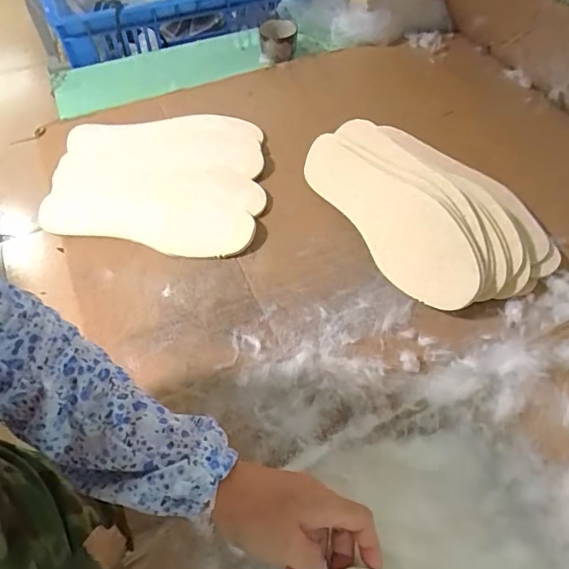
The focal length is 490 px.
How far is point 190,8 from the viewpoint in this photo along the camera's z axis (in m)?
0.838

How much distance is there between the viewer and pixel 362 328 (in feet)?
1.705

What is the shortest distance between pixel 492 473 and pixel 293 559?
185 mm

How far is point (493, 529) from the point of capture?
37.4 cm

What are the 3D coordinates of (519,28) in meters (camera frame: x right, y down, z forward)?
(0.365, -0.396, 0.758)

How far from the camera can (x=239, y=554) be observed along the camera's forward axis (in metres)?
0.375

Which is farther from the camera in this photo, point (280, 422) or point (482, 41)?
point (482, 41)

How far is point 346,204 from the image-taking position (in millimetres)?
600

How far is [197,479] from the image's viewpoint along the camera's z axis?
292 millimetres

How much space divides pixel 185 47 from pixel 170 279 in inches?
21.42

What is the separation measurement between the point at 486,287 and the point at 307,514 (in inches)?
12.48

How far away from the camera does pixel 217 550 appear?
0.376 m

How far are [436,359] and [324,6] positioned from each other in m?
0.689

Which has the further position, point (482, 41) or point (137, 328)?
point (482, 41)

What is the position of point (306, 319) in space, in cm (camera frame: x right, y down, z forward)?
(2.3, 3.9, 53.1)

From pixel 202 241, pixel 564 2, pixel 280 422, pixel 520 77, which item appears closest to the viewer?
pixel 280 422

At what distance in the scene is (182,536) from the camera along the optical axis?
1.250 feet

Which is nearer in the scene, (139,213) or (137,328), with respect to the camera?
(137,328)

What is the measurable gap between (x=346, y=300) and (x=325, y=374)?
93 millimetres

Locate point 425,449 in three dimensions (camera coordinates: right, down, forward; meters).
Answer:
(0.118, 0.137, 0.406)

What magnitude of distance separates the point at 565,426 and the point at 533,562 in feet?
0.353

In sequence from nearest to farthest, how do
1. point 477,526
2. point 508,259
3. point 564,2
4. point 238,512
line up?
point 238,512
point 477,526
point 508,259
point 564,2

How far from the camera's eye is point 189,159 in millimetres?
669
